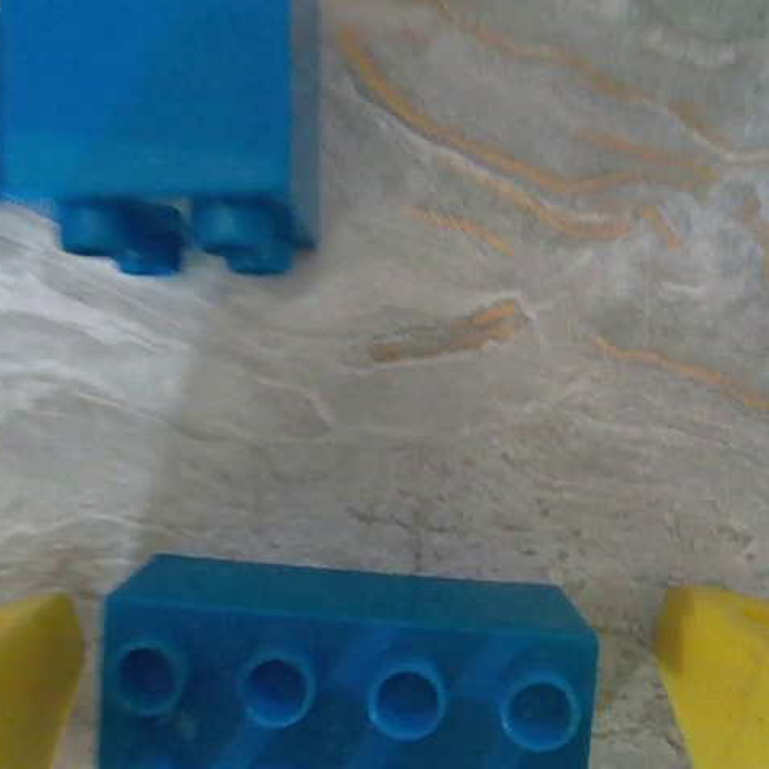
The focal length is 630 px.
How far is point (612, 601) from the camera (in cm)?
9.7
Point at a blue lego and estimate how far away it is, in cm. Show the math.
Position in the image: (258, 665)
Endpoints: (101, 662), (596, 662)
Span in the image = 596 − 101 = 495 px
Physical span ≈ 6.3 cm
Depth = focal length × physical span / span in the image = 630 × 6.3 / 495 = 8.0 cm
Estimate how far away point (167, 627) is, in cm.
7.9
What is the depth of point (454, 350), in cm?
9.7
